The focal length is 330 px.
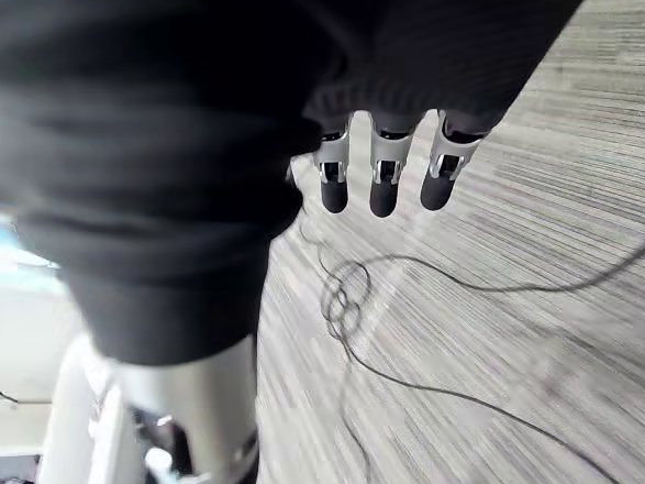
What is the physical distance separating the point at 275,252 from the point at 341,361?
478 mm

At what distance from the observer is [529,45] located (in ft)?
0.243

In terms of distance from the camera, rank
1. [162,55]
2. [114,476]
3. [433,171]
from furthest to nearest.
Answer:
[114,476]
[433,171]
[162,55]

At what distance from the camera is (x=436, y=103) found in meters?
0.090

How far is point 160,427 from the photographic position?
0.068m

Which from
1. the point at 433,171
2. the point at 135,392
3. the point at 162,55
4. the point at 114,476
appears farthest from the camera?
the point at 114,476

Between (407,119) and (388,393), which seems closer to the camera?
(407,119)

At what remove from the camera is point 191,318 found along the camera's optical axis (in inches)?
2.47

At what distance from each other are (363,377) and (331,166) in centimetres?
65.1

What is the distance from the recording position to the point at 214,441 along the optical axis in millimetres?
73

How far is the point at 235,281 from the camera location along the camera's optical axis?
6.5 cm

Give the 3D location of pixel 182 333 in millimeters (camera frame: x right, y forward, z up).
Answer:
(-27, 63, -18)

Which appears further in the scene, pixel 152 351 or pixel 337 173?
pixel 337 173

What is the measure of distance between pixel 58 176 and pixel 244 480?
83mm

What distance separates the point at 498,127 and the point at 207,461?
0.655 m

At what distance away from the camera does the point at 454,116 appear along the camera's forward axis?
107 mm

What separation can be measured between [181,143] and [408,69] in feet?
0.174

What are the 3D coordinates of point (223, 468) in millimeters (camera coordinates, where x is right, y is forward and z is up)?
(-23, 76, -54)

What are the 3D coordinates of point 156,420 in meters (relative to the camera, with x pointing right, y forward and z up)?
(-0.035, 0.068, -0.037)

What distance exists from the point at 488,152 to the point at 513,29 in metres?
0.589

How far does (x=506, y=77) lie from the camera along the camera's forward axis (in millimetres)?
82

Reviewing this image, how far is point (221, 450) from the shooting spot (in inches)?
2.94

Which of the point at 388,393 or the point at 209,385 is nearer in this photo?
the point at 209,385
